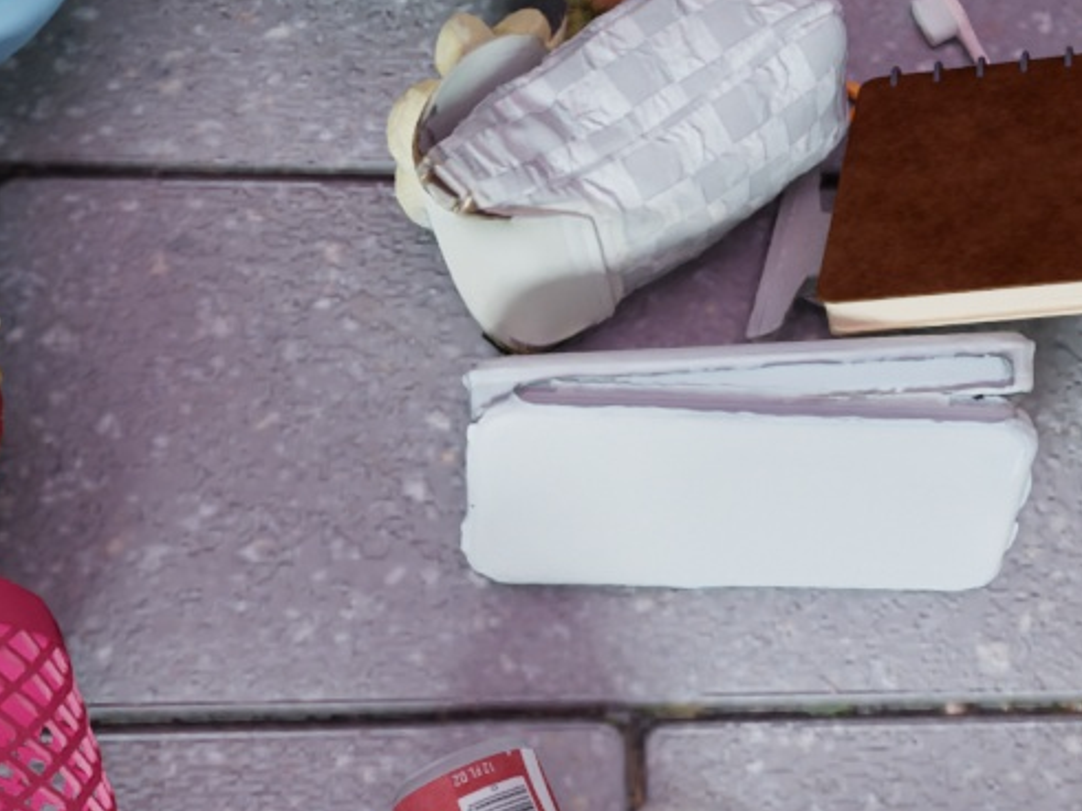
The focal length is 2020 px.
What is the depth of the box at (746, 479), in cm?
73.6
